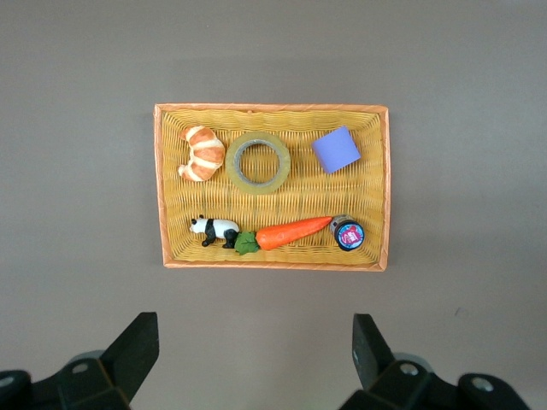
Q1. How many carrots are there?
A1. One carrot.

Q2. Report the depth value at the spot at pixel (432, 361). (Unit: metres) Return JSON.
A2. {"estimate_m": 0.66}

Q3. Report the point-to-point distance between the orange-yellow basket at (269, 108) and the spot at pixel (418, 118). (Unit: metres) Return JSON.
A3. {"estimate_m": 0.28}

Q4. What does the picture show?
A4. A rectangular woven basket on a grey surface holds a croissant, a roll of tape, a blue-purple block, a panda figure, a carrot and a small dark jar, with two black gripper fingers at the bottom edge.

Q5. The spot at pixel (420, 90) from the spot at pixel (149, 88), distance? (Unit: metres) Return JSON.
A5. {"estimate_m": 0.50}

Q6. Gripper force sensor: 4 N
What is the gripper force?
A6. 4 N.

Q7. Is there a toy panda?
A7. Yes, there is a toy panda.

